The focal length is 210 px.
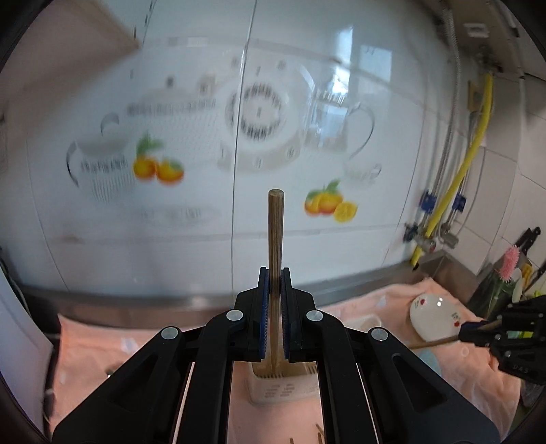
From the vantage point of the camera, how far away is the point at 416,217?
1.278 feet

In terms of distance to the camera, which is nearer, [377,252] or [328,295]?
[328,295]

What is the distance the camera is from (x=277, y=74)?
0.20 m

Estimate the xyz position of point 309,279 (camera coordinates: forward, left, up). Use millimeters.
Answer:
(369, -61, -106)

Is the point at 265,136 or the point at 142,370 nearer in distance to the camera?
the point at 142,370

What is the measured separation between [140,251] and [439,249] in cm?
73.1

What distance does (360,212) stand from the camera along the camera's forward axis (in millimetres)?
333

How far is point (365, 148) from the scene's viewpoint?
27.9 centimetres

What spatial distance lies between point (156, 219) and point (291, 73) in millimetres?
244

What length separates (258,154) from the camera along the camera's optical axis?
24.1 cm

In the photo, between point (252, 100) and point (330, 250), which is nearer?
point (252, 100)

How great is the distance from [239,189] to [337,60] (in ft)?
0.71

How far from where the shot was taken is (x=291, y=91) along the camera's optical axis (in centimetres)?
21.5

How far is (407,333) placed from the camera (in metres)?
0.38

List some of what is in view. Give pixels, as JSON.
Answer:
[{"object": "slim wooden chopstick", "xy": [275, 232]}]

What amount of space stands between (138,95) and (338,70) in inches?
9.66

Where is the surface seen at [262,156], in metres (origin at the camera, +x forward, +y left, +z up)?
(0.244, 0.015, 0.076)

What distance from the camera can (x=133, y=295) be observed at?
274 mm
